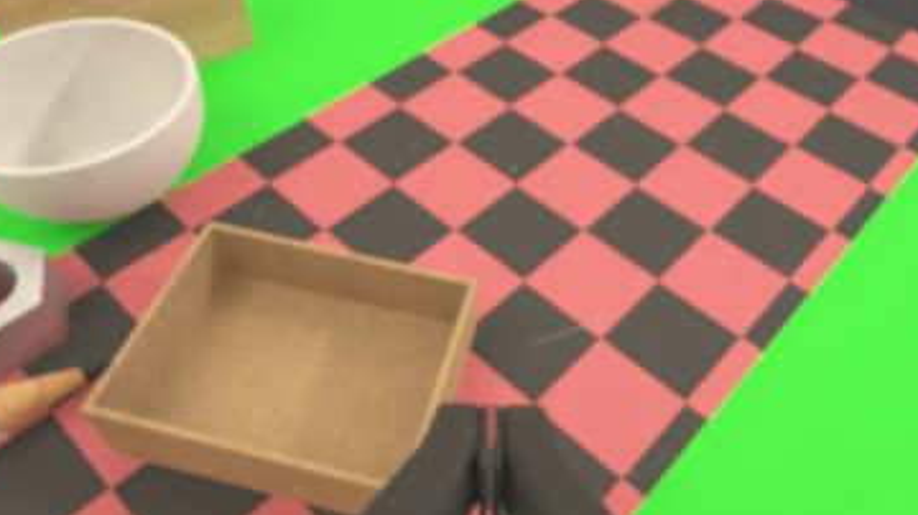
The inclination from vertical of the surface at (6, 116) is 23°.
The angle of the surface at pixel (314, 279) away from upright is 1°.
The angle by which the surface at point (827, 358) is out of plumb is 90°.
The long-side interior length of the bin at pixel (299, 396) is 8.8 cm.
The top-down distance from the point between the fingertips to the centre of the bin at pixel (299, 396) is 7.3 cm.
